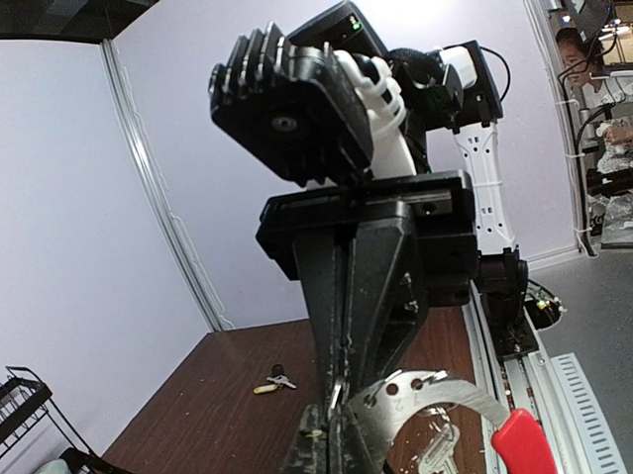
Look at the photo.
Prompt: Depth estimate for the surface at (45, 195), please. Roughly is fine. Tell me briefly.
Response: That's 0.56 m.

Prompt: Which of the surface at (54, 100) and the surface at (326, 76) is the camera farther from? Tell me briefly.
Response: Probably the surface at (54, 100).

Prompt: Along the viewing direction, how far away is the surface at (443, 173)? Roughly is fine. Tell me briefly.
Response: The camera is 0.13 m from the surface at (443, 173).

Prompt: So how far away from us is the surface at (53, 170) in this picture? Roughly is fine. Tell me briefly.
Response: Depth: 0.59 m.

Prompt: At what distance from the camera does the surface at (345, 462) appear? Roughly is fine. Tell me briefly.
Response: It's roughly 0.06 m from the lens.

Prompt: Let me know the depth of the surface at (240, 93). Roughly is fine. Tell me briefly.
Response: I'd estimate 0.08 m.

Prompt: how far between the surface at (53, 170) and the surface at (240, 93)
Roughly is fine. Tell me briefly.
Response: That's roughly 0.78 m.

